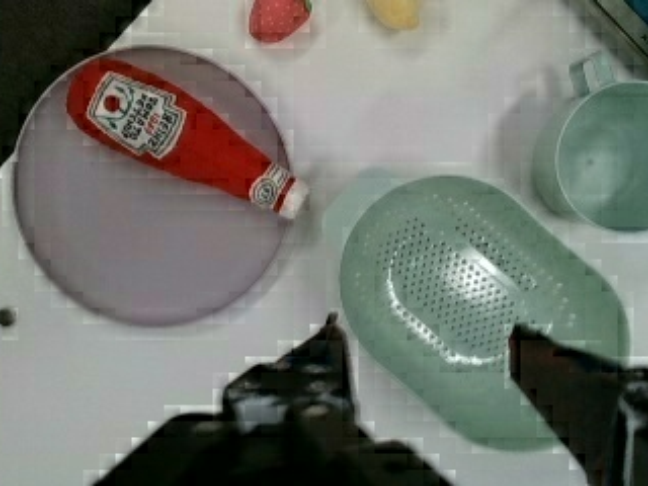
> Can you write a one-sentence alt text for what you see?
A ketchup bottle lies on a round plate beside an oval strainer and a cup on a white surface, with a strawberry at the top.
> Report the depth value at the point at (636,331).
601 millimetres.
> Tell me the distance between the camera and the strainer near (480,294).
563 millimetres.
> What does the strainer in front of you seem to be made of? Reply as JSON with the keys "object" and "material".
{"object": "strainer", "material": "plastic"}
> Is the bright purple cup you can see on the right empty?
The cup is pale green, not purple, and looks empty.
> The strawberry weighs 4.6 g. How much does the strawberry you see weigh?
The strawberry weighs 4.6 g.
